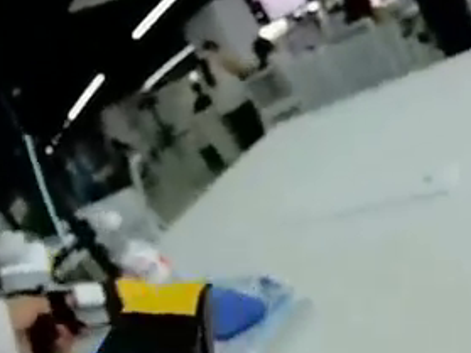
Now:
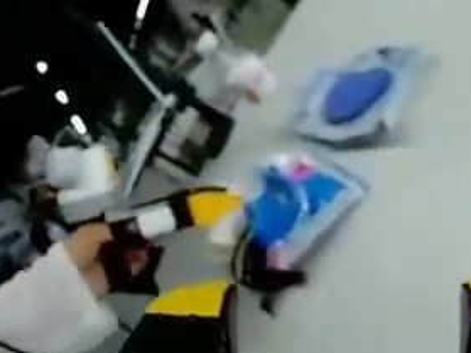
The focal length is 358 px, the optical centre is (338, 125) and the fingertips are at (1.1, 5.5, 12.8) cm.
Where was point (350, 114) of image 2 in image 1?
[225, 333]
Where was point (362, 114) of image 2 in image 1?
[234, 337]
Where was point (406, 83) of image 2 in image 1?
[276, 324]
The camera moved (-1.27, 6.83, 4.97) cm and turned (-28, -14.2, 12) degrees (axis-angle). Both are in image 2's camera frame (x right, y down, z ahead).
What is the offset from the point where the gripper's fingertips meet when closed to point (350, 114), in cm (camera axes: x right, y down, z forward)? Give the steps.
Match in image 1: (225, 333)
Lens distortion: too large to triangulate
Depth by eye ≈ 37.3 cm
Right of the camera = (x - centre x) * depth / focal length = (350 - 338) * 37.3 / 358 = 1.3 cm
Down from the camera = (y - centre y) * depth / focal length = (114 - 125) * 37.3 / 358 = -1.1 cm
From the fingertips = (right, down, depth) - fingertips = (1.3, -1.1, 37.3) - (1.1, 5.5, 12.8) = (0.2, -6.6, 24.5) cm
Between the fingers? no
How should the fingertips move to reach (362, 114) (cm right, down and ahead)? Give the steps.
Match in image 1: (234, 337)
Lens distortion: too large to triangulate
Depth by eye ≈ 36.5 cm
Right of the camera = (x - centre x) * depth / focal length = (362 - 338) * 36.5 / 358 = 2.4 cm
Down from the camera = (y - centre y) * depth / focal length = (114 - 125) * 36.5 / 358 = -1.1 cm
From the fingertips = (right, down, depth) - fingertips = (2.4, -1.1, 36.5) - (1.1, 5.5, 12.8) = (1.3, -6.6, 23.7) cm
Between the fingers? no
